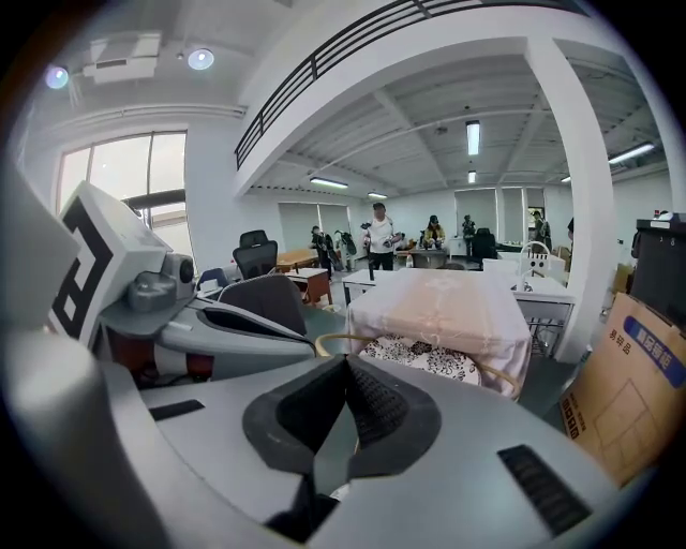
lens-to-surface at 254,174 distance - 2.44 m
sensor-to-surface at 232,186 distance - 3.13 m
the surface at 457,225 camera depth - 4.44 m
